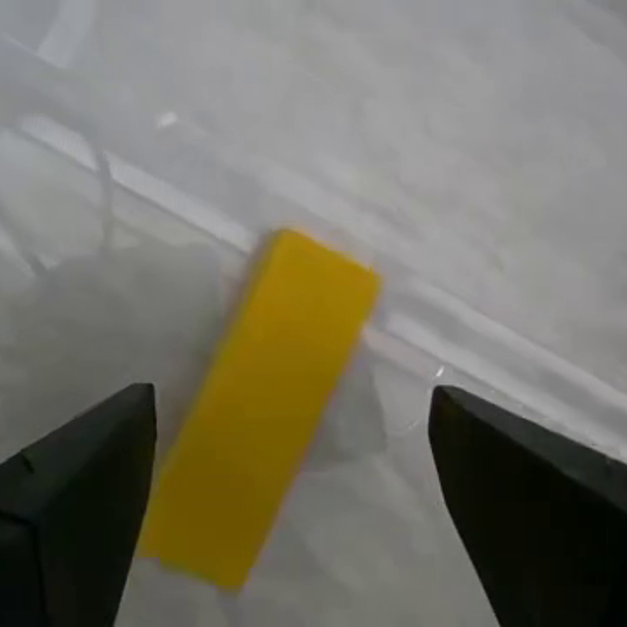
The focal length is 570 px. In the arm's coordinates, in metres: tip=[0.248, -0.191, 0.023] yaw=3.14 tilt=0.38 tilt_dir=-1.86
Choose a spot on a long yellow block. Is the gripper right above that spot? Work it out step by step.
Long yellow block: at (253, 418)
Where the gripper would land: (283, 400)
Gap right in the picture ≈ -0.007 m
Gap up in the picture ≈ -0.004 m
Picture right, in the arm's axes = (cos(yaw), sin(yaw)) = (cos(3.14), sin(3.14)) = (-1.000, 0.002)
Picture up, in the arm's axes = (-sin(yaw), cos(yaw)) = (-0.002, -1.000)
Move = gap right × picture right + gap up × picture up = -0.007 × (-1.000, 0.002) + (-0.004) × (-0.002, -1.000) = (0.007, 0.004) m
Goal = tip + move = (0.248, -0.191) + (0.007, 0.004) = (0.255, -0.187) m
Length of the move = √(0.007² + 0.004²) = 0.008 m
Lined up (within 0.02 m)? 0.008 < 0.02, so yes
